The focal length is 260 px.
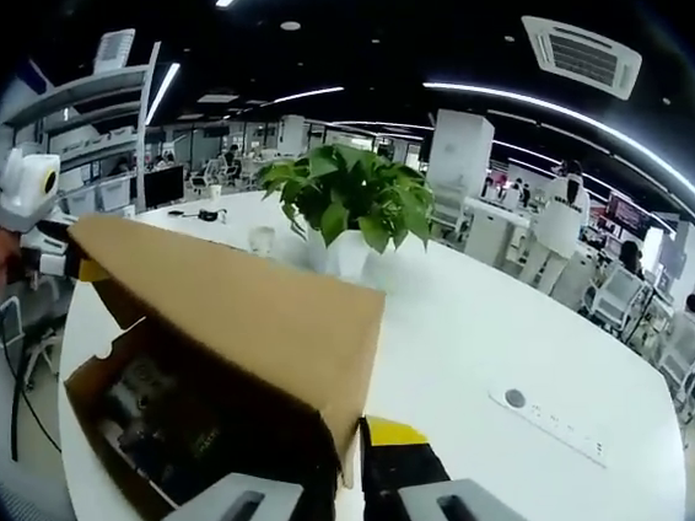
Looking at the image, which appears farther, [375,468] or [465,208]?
[465,208]

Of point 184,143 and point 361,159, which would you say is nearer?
point 361,159

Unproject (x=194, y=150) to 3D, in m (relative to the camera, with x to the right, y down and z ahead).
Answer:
(-3.701, -2.838, 5.176)

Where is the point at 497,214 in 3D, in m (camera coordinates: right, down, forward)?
(1.724, -0.585, 2.619)

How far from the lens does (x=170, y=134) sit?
468.8cm

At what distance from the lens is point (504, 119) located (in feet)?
13.380

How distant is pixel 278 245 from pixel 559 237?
95.19 inches

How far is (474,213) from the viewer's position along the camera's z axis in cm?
278.8

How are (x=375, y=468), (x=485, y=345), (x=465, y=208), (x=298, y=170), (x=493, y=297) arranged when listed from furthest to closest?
(x=465, y=208), (x=493, y=297), (x=298, y=170), (x=485, y=345), (x=375, y=468)

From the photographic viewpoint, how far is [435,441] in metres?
0.243

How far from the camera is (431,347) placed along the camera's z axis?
0.414 meters

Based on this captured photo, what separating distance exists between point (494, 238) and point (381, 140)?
13.864 feet

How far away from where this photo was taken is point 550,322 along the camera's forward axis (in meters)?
0.544

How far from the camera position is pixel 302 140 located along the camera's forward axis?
6012 mm

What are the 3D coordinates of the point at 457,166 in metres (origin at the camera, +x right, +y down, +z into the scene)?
(2.207, -1.981, 4.734)

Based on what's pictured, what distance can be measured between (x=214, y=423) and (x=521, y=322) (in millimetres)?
654

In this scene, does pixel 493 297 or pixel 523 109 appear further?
pixel 523 109

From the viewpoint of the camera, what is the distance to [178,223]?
89.9cm

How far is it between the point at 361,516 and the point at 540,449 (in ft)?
0.887

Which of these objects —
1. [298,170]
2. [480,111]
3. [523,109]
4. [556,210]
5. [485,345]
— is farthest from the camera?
[480,111]

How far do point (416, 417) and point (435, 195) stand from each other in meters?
3.173

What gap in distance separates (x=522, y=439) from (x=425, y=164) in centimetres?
569.9

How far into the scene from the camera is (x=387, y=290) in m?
0.577
